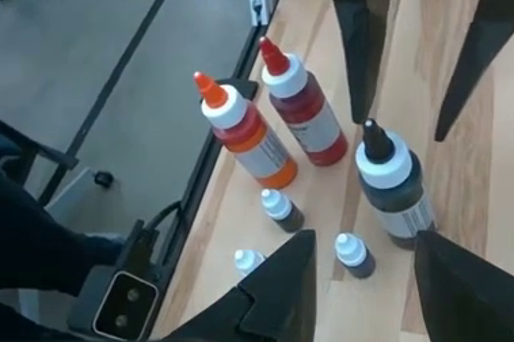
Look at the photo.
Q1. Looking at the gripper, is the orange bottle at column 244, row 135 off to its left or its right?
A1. left

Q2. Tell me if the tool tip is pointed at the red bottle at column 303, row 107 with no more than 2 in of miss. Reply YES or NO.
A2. YES

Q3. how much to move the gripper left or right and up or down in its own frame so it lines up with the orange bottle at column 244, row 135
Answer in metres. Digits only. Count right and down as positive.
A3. -0.065, 0.027

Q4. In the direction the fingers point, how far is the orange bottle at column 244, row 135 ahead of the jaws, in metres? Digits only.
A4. 0.194

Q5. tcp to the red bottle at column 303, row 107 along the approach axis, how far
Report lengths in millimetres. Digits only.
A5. 198

